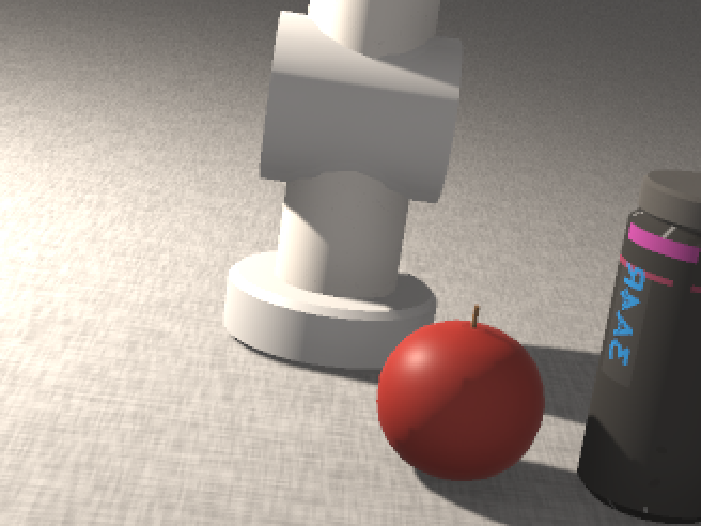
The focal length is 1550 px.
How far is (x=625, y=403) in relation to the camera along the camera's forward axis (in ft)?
2.209

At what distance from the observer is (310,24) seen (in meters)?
0.808

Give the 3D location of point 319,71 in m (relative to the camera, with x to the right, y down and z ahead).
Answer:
(-0.015, -0.096, 0.790)

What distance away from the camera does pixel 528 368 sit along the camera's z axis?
26.75 inches

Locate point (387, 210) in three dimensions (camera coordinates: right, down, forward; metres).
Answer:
(0.020, -0.028, 0.822)

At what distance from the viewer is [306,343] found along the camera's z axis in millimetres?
809

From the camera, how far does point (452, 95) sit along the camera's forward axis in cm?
79.3

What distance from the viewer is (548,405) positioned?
2.668 ft

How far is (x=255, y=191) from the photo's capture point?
1185mm

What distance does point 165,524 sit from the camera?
2.017ft

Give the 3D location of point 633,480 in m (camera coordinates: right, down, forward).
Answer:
(0.125, 0.096, 0.675)

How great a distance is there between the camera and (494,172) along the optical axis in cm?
139.5
